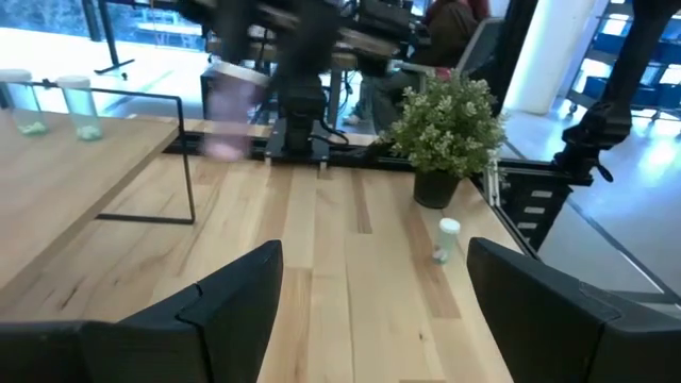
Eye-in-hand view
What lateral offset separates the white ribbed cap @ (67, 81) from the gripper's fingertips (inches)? Left 10.9 in
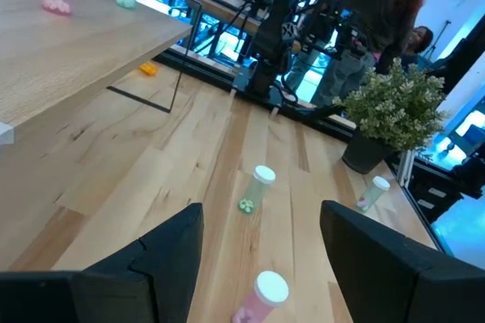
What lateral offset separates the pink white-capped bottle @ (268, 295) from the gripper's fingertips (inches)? Right 0.6 in
